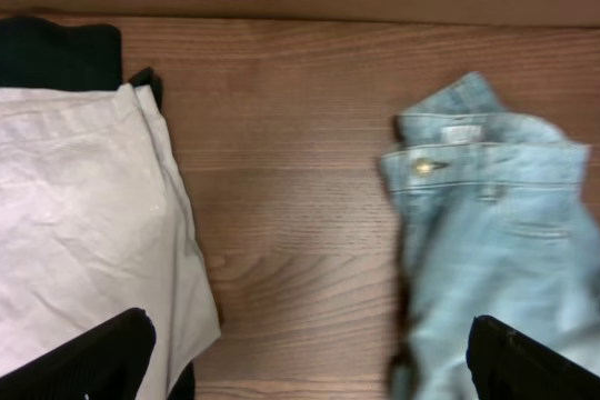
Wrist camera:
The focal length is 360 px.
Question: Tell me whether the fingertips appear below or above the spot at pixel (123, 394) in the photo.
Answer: In the photo, the fingertips are above the spot at pixel (123, 394).

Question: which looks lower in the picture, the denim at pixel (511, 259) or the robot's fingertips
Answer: In the picture, the robot's fingertips appear lower than the denim at pixel (511, 259).

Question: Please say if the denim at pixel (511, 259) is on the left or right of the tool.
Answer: For the denim at pixel (511, 259), it's right.

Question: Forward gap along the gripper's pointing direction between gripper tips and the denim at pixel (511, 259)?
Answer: About 22.2 cm.

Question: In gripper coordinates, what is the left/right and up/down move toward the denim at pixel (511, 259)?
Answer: It's 19.7 cm right and 13.5 cm down in the gripper's frame.

